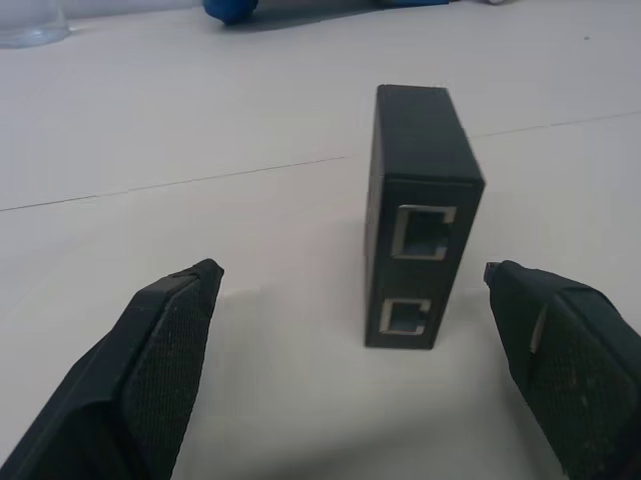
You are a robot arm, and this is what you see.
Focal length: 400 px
<question>Does this frame include the small black box?</question>
<answer>yes</answer>
<question>Quick one: pixel (168, 446) or pixel (479, 425), which is farther out from the camera?</question>
<answer>pixel (479, 425)</answer>
<question>What's the camera's distance to pixel (542, 271)? No need to be exact.</question>
<answer>about 0.09 m</answer>
